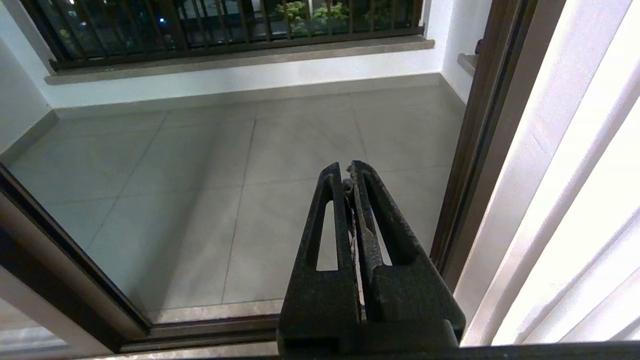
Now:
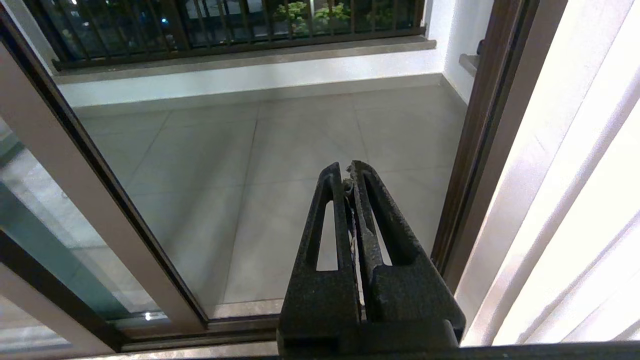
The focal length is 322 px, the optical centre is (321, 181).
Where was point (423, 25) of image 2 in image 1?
[421, 24]
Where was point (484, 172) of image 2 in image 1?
[483, 171]
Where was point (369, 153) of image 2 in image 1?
[368, 153]
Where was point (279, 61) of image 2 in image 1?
[278, 60]
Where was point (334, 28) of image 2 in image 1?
[333, 28]
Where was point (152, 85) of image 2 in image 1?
[149, 85]
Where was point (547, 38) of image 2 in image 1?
[545, 37]
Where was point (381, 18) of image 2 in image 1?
[379, 18]
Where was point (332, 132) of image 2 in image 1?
[330, 132]
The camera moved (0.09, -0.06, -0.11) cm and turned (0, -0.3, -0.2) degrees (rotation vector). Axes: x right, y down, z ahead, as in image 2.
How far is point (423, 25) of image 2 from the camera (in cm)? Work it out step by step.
Same point in image 1: (421, 24)
Lens distortion: small
With the camera's turn undone = (421, 24) rotated by (0, 0.3, 0.2) degrees = (423, 24)
Parallax in y = 24 - 25 = -1 px, too small to triangulate
Depth by eye: about 198.7 cm
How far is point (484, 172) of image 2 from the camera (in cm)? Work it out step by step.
Same point in image 1: (483, 171)
Lens distortion: small
With the camera's turn undone = (483, 171) rotated by (0, 0.3, 0.2) degrees = (485, 172)
Parallax in x = 485 - 484 = 1 px, too small to triangulate
Depth by eye: about 58.5 cm
